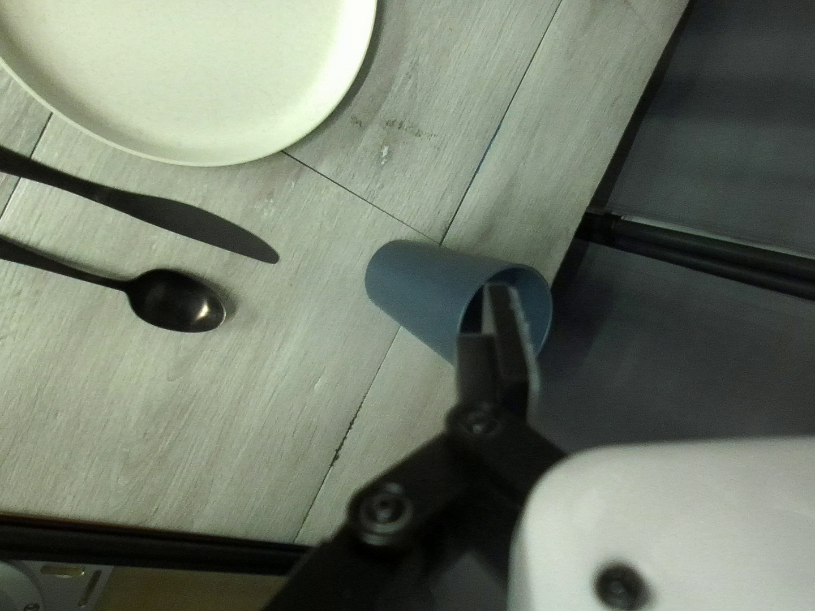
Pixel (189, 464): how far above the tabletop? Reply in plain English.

Its height is 0.0 centimeters.

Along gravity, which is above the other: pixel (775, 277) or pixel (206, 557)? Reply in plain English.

Pixel (775, 277) is higher.

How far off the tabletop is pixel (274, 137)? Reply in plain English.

It's 1.7 centimeters up.

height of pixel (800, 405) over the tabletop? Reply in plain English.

Its height is 24.8 centimeters.

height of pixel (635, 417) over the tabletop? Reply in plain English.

It's 11.9 centimeters up.

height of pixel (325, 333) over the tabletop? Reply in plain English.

Its height is 0.0 centimeters.

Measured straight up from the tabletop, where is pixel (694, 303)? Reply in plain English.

It's 11.4 centimeters up.

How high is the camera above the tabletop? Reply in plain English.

The camera is at 44.8 centimeters.

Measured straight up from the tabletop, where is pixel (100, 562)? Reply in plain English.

It's 1.8 centimeters up.

